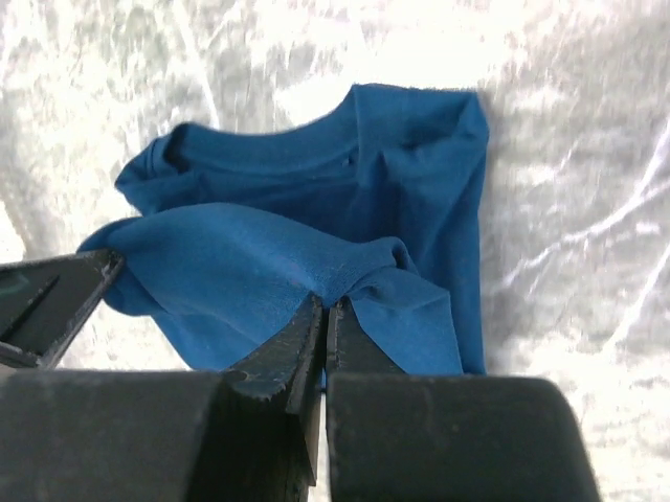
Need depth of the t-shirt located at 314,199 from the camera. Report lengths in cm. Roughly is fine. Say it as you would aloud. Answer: twenty-four centimetres
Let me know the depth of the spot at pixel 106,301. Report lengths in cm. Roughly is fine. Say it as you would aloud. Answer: twenty-five centimetres
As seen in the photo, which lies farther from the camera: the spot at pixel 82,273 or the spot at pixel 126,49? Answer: the spot at pixel 126,49
